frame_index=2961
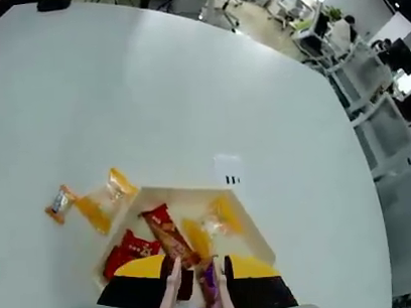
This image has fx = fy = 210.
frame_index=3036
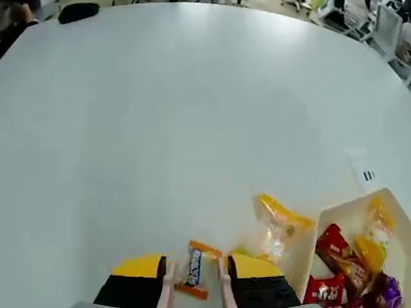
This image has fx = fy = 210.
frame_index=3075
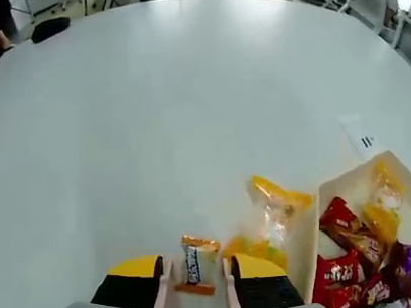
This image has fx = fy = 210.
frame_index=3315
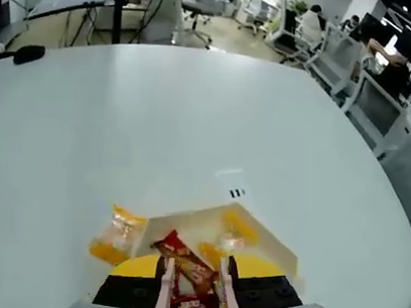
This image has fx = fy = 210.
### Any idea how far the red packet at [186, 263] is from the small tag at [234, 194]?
13.4 cm.

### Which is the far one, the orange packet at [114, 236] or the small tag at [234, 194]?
The small tag.

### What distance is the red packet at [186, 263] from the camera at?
21.5 cm.

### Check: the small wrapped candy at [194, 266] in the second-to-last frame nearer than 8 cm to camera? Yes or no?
No.

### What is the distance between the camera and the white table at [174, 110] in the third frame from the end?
22.7 cm.

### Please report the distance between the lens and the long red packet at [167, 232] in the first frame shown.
22.8 cm.

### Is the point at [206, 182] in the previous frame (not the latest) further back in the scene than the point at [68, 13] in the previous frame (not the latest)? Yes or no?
No.

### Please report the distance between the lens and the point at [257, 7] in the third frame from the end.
260.8 cm.

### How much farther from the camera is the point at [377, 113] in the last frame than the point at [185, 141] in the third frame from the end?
95.5 cm.

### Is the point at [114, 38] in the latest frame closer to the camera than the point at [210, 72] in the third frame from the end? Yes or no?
No.

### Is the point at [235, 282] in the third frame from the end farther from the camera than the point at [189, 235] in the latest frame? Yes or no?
No.

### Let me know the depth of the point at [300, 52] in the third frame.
30.3 cm.

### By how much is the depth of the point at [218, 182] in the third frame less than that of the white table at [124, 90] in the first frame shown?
14.7 cm.

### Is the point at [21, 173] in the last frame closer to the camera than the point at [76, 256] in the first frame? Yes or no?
No.

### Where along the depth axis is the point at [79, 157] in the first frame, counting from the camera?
24.3 cm.

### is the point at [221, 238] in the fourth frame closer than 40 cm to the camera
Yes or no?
Yes.

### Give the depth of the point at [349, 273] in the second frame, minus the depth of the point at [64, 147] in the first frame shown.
-10.5 cm.

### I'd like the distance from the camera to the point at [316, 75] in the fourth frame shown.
172.7 cm.

